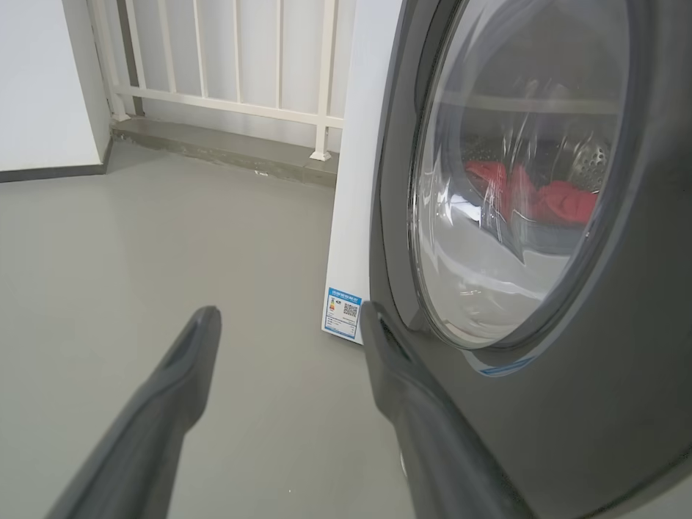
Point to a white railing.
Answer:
(243,108)

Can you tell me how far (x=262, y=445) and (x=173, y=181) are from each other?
1054 millimetres

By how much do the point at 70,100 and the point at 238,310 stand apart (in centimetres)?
109.0

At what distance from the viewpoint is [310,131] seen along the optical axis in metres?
1.370

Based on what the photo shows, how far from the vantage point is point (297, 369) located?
0.653 metres

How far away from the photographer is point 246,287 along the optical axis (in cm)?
82.0

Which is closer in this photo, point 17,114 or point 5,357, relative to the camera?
point 5,357

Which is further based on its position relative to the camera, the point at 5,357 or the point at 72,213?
the point at 72,213

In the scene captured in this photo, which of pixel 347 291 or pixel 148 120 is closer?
pixel 347 291

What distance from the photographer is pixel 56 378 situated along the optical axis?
55.2 centimetres

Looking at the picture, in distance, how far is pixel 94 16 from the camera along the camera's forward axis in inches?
48.46

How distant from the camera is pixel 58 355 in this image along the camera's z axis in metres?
0.591

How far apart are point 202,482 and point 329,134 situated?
3.877 feet

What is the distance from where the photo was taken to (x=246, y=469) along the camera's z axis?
494 millimetres

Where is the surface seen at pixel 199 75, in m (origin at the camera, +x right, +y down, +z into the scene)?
(-0.557, -0.705, 1.288)

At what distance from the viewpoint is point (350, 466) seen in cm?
52.6

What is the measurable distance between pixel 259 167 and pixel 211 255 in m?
0.577

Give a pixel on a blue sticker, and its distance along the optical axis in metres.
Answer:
(343, 313), 0.677 metres

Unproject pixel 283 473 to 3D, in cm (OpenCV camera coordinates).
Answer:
(-8.7, 30.0, 50.0)
